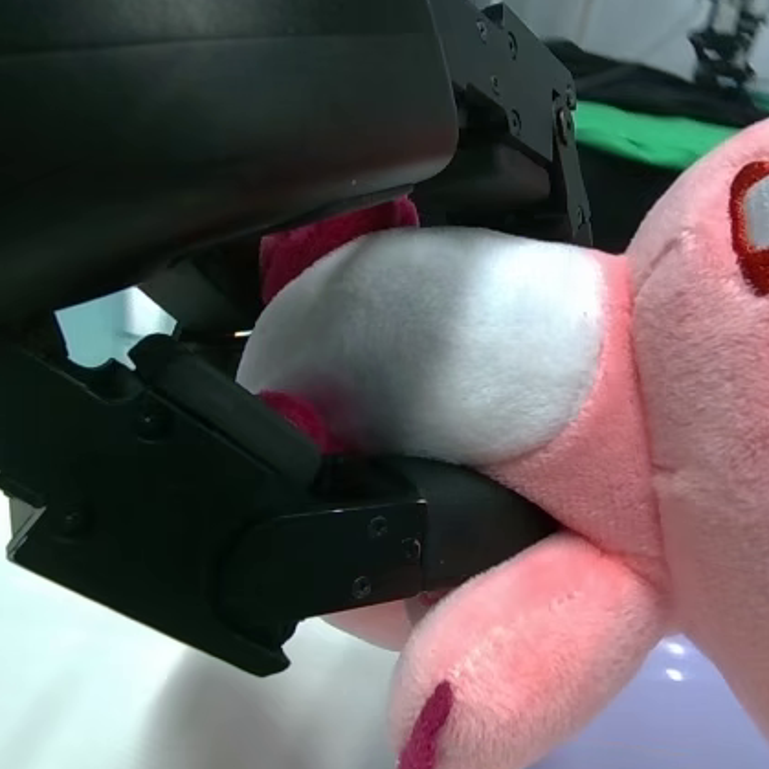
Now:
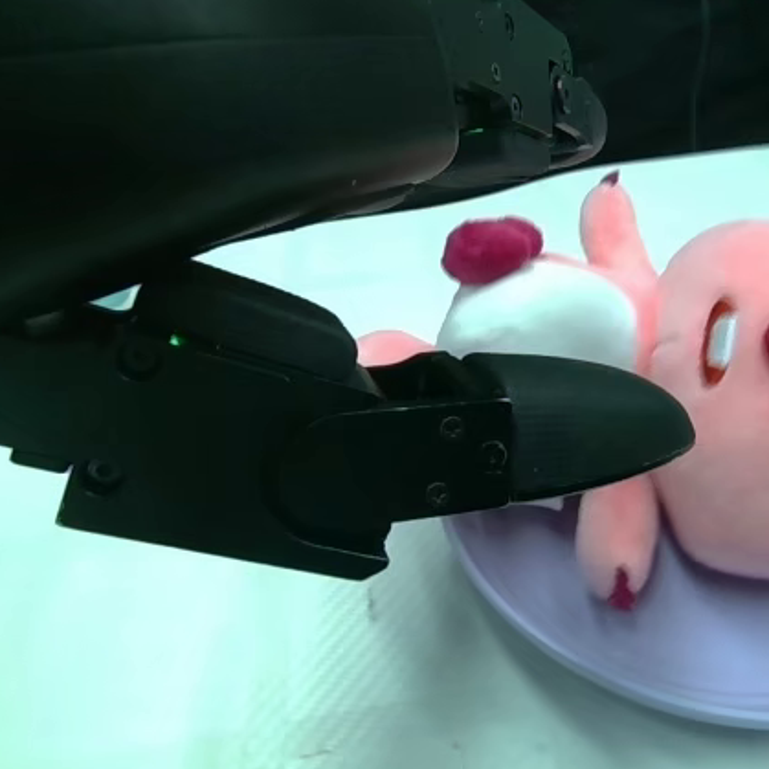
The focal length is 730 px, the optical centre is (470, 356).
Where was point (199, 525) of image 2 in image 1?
on the gripper
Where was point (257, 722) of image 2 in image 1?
out of view
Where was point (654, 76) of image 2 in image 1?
hidden
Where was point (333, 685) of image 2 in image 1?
out of view
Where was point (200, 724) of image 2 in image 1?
out of view
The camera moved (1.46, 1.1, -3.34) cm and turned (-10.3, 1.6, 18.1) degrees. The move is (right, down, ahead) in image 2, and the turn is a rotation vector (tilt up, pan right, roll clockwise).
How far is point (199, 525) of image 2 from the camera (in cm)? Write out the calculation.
In image 1: it moves with the camera, so can't triangulate
Depth ≈ 9.3 cm
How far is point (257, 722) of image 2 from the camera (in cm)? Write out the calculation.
In image 1: out of view, so can't triangulate
Depth ≈ 23.3 cm
